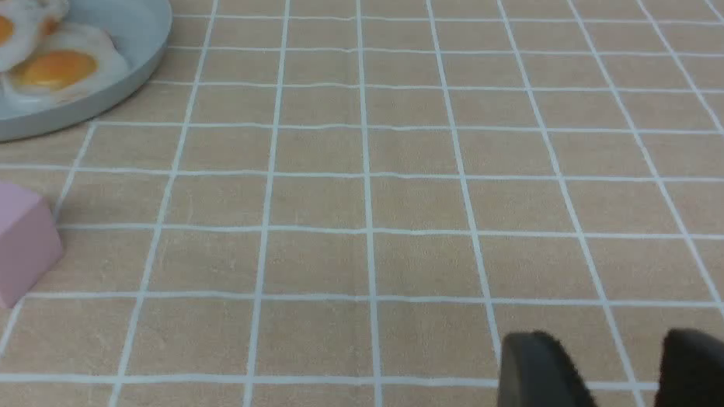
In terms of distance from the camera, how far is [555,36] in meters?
0.456

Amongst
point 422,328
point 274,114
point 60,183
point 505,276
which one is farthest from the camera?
point 274,114

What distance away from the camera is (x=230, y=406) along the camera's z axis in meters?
0.252

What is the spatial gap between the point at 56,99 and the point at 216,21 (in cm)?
12.4

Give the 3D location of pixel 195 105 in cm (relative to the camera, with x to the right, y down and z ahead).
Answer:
(-9.2, -5.4, 38.7)

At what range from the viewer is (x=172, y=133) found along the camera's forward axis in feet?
1.207

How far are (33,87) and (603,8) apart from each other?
0.363 meters

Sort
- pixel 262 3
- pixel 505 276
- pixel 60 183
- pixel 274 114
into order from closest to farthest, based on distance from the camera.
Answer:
pixel 505 276
pixel 60 183
pixel 274 114
pixel 262 3

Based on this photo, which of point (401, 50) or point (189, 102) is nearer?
point (189, 102)

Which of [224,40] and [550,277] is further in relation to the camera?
[224,40]

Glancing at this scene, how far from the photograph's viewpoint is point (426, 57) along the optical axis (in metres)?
0.433

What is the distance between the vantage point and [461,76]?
16.50 inches

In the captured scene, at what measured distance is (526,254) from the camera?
316 mm

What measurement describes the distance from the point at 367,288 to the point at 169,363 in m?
0.086

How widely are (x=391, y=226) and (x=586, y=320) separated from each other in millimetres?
92

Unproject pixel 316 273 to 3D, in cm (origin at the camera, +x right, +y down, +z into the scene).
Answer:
(-2.0, 3.0, 30.1)

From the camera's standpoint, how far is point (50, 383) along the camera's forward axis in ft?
0.836

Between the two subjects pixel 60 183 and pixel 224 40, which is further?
pixel 224 40

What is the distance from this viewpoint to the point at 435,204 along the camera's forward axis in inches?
13.27

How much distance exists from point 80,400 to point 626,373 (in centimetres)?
20.3

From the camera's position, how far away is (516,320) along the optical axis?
288 mm

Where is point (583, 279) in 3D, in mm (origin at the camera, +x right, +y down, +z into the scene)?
(95, 32, 307)

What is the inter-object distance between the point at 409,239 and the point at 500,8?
23.1 cm
